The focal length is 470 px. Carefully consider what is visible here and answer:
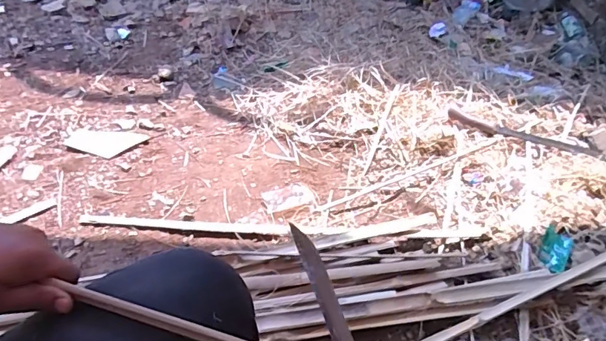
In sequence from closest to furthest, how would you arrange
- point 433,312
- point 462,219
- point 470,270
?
1. point 433,312
2. point 470,270
3. point 462,219

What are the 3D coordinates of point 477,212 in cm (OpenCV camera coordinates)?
(41.7, 10.0, 111.0)

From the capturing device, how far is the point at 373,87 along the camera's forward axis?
4.492 feet

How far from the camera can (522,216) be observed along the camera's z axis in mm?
1072

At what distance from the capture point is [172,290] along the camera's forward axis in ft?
1.41

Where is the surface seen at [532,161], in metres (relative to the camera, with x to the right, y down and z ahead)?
(0.590, -0.024, 1.195)

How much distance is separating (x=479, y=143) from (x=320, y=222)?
0.51 metres

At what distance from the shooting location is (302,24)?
1786 millimetres

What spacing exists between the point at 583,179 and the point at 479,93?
391 mm

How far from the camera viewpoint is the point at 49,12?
5.614ft

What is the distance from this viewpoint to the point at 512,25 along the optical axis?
184.0cm

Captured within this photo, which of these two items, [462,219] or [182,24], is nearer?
[462,219]

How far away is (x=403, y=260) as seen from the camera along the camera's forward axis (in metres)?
0.97

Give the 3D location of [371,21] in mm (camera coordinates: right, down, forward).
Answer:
(262, -573, 1786)

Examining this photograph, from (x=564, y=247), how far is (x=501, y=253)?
0.13 metres

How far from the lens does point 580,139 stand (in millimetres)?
1267

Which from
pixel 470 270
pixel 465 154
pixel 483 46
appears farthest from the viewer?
pixel 483 46

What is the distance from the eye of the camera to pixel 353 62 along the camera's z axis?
1.49 metres

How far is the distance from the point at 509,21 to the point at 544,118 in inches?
27.78

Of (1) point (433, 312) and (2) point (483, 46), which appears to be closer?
(1) point (433, 312)

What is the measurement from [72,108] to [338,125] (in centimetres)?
74.2

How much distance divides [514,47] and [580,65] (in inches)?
8.95
